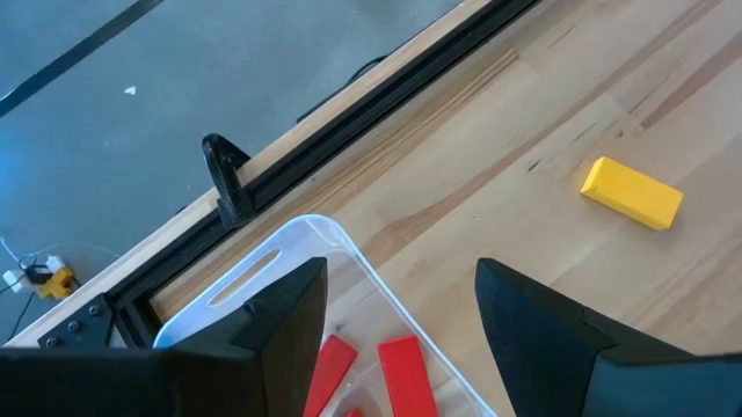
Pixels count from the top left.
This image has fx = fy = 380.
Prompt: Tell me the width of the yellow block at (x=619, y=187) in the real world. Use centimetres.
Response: Probably around 3.1 cm.

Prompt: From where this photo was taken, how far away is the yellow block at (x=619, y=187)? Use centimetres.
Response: Roughly 27.5 cm.

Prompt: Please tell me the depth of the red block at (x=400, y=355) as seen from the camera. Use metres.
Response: The red block at (x=400, y=355) sits about 0.264 m away.

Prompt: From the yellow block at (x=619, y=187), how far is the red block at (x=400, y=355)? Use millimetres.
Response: Close to 202 mm.

